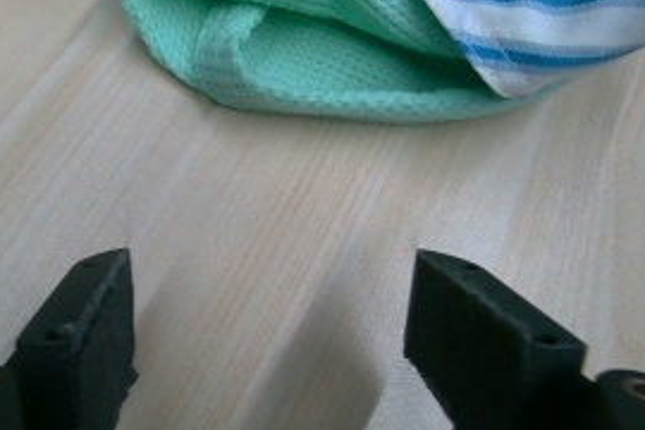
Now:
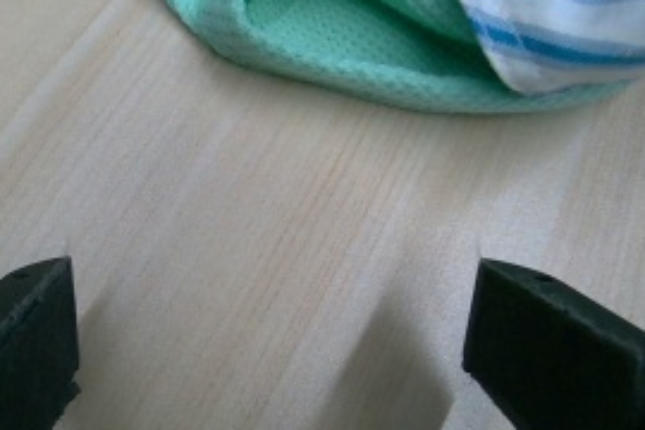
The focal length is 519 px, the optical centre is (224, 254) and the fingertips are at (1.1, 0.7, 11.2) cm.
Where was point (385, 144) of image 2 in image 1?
[350, 159]
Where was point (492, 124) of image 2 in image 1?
[455, 128]
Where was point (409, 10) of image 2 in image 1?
[391, 36]
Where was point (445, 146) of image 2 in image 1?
[408, 155]
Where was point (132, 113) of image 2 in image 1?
[106, 133]
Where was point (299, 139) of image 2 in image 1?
[266, 158]
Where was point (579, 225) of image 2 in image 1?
[527, 238]
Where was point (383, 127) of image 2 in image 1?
[348, 143]
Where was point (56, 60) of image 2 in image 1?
[33, 82]
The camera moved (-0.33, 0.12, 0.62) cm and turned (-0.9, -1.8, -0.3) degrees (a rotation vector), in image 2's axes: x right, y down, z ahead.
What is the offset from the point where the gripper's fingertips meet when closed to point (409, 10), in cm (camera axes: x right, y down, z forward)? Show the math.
Same point in image 1: (391, 36)
Lens distortion: too large to triangulate
Depth by eye ≈ 12.6 cm
Right of the camera = (x - centre x) * depth / focal length = (409 - 224) * 12.6 / 519 = 4.5 cm
Down from the camera = (y - centre y) * depth / focal length = (10 - 254) * 12.6 / 519 = -5.9 cm
From the fingertips = (right, down, depth) - fingertips = (4.5, -5.9, 12.6) - (1.1, 0.7, 11.2) = (3.4, -6.6, 1.4) cm
Between the fingers? no
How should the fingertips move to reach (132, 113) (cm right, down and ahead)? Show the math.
Same point in image 1: (106, 133)
Lens distortion: small
Without the rotation = (106, 133) rotated by (0.9, 1.8, 0.3) degrees = (123, 125)
Shift in y = 125 - 113 = 12 px
Pixels from centre = 125 - 254 = -129 px
Depth = (focal length * move down - pixels from centre * move ahead) / shift = (519 * 0.12 - (-129) * 0.62) / 12 = (62.28 - (-79.98)) / 12 = 142.26 / 12 = 11.9 cm
Right of the camera = (x - centre x) * depth / focal length = (132 - 224) * 11.9 / 519 = -2.1 cm
Down from the camera = (y - centre y) * depth / focal length = (113 - 254) * 11.9 / 519 = -3.2 cm
From the fingertips = (right, down, depth) - fingertips = (-2.1, -3.2, 11.9) - (1.1, 0.7, 11.2) = (-3.2, -3.9, 0.7) cm
Between the fingers? no
